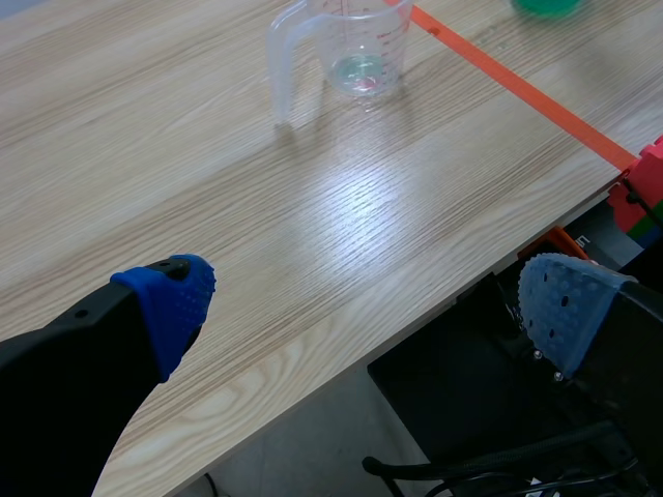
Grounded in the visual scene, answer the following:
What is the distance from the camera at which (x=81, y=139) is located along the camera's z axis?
1.268 ft

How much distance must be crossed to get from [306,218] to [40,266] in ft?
0.708

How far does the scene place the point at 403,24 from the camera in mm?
322

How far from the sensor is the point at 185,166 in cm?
35.8

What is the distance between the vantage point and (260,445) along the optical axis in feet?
3.034

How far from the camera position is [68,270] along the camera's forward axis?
1.045 ft

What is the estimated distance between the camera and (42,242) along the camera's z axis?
1.093ft

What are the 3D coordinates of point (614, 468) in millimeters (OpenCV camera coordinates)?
(280, 212, 403)

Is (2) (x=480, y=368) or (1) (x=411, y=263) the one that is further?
(2) (x=480, y=368)

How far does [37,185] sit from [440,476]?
48.5 cm

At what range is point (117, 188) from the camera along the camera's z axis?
1.158ft

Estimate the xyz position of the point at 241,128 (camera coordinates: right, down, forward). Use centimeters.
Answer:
(-8.5, -11.8, 37.3)

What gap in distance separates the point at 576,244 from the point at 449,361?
214 millimetres

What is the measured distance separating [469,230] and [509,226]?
2.9cm

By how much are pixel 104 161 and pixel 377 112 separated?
0.254 metres

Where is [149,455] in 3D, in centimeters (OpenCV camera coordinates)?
(-11.5, 12.3, 25.0)

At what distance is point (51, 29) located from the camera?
0.479 meters

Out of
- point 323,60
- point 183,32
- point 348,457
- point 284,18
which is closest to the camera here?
point 284,18

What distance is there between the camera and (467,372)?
1.564 feet

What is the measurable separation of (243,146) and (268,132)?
0.026 metres

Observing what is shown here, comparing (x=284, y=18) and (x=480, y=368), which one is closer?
(x=284, y=18)

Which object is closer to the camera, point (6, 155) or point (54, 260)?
point (54, 260)

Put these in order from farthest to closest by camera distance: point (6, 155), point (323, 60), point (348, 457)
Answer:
1. point (348, 457)
2. point (6, 155)
3. point (323, 60)
